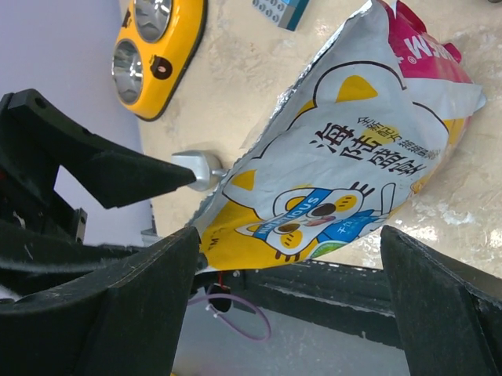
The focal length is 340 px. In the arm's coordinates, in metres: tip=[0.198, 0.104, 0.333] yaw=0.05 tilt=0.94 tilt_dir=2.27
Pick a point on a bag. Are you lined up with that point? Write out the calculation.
Bag: pixel (377, 107)
Where the gripper would land if lowered vertically: (468, 190)
Error right in the image ~ -0.003 m
Error up in the image ~ 0.071 m
Image right, in the arm's axes = (cos(yaw), sin(yaw)) = (cos(0.05), sin(0.05)) = (0.999, 0.050)
Image up, in the arm's axes = (-sin(yaw), cos(yaw)) = (-0.050, 0.999)
Move = error right * image right + error up * image up = -0.003 * (0.999, 0.050) + 0.071 * (-0.050, 0.999) = (-0.007, 0.071) m
Target = tip + move = (0.198, 0.104) + (-0.007, 0.071) = (0.191, 0.175) m
Length of the move = sqrt((-0.007)**2 + 0.071**2) = 0.071 m
Lined up (within 0.02 m)? 0.071 >= 0.02, so no
